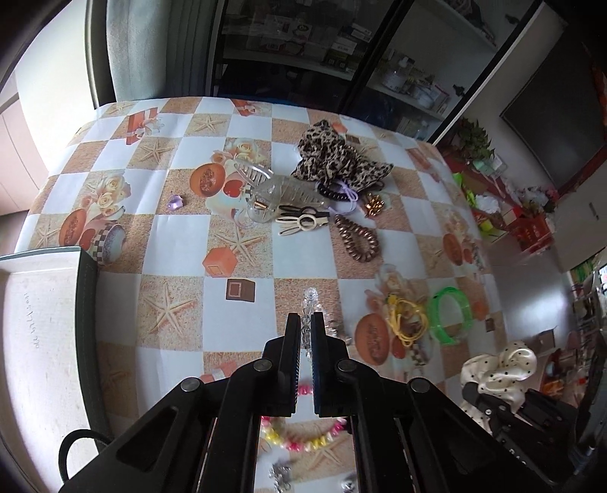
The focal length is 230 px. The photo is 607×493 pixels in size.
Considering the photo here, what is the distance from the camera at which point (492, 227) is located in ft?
3.940

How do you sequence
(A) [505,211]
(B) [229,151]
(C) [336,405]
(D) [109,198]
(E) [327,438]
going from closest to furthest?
(C) [336,405], (E) [327,438], (D) [109,198], (B) [229,151], (A) [505,211]

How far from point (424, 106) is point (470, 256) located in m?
0.746

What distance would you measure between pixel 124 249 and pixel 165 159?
0.127 m

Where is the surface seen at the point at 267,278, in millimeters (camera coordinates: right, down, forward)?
(-36, 17, 213)

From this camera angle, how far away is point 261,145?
11.26 inches

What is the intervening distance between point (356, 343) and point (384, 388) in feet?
0.501

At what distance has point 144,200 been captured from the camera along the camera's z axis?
0.674 feet

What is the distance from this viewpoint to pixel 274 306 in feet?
0.669

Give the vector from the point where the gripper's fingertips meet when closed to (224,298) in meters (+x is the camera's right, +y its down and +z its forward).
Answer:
(-0.071, -0.001, 0.062)

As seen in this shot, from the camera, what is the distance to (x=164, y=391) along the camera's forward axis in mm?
143

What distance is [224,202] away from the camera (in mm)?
233

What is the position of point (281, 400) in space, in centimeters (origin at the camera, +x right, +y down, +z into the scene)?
(-0.8, 4.7, 6.7)

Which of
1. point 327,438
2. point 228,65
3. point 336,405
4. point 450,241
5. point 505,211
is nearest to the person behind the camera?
point 336,405

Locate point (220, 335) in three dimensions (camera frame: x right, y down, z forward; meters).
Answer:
(-0.071, 0.063, 0.179)

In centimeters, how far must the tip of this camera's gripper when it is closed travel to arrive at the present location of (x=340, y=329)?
9.4

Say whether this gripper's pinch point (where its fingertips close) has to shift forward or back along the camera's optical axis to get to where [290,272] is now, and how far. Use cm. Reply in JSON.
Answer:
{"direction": "forward", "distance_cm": 9.2}

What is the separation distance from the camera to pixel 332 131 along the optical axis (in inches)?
10.64

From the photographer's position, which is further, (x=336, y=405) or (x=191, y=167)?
(x=191, y=167)

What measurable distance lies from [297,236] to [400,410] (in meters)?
0.200

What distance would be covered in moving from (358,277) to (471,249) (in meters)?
0.236

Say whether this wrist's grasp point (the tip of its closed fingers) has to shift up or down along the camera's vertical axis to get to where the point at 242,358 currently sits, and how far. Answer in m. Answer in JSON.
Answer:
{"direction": "down", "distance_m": 0.047}

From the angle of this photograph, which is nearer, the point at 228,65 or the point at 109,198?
the point at 109,198

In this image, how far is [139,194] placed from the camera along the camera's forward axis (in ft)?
0.675

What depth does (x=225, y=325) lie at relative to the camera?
184mm

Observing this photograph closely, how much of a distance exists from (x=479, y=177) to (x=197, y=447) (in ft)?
5.449

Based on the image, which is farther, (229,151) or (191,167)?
(229,151)
